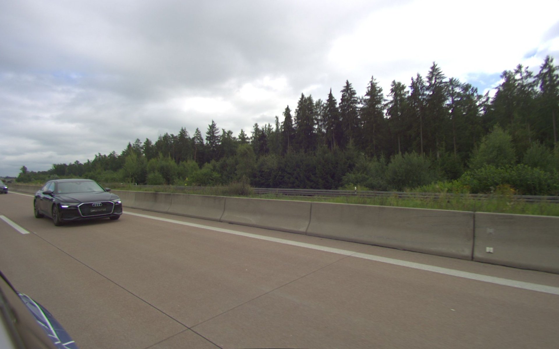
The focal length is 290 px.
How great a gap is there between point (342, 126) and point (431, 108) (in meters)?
21.1

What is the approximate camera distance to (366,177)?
138 ft

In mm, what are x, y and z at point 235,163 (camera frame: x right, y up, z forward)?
(-8774, 2254, 64957)

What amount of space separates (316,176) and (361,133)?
112 ft

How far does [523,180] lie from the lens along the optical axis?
854 inches

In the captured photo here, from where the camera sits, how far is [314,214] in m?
7.31

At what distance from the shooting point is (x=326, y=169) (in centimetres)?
4675

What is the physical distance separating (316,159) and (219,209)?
39.1 metres

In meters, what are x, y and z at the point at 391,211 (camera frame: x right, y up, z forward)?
(2.44, -0.79, 6.11)

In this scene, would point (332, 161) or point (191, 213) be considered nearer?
point (191, 213)

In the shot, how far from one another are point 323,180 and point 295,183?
5143 millimetres

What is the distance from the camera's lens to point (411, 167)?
3814cm

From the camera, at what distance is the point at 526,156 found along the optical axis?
31.9m

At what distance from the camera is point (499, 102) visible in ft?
211

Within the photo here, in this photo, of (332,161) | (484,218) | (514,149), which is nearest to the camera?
(484,218)

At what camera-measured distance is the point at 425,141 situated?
71165 millimetres

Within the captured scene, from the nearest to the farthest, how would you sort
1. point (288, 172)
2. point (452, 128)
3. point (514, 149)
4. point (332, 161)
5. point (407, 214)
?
point (407, 214) → point (514, 149) → point (332, 161) → point (288, 172) → point (452, 128)

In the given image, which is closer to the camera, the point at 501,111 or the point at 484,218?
the point at 484,218

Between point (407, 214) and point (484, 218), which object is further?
point (407, 214)

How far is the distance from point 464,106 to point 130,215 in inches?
3118

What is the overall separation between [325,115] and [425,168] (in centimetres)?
4379

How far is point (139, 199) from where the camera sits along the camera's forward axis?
45.7 feet

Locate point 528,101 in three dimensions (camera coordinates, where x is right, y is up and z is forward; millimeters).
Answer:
(50090, 13776, 57422)
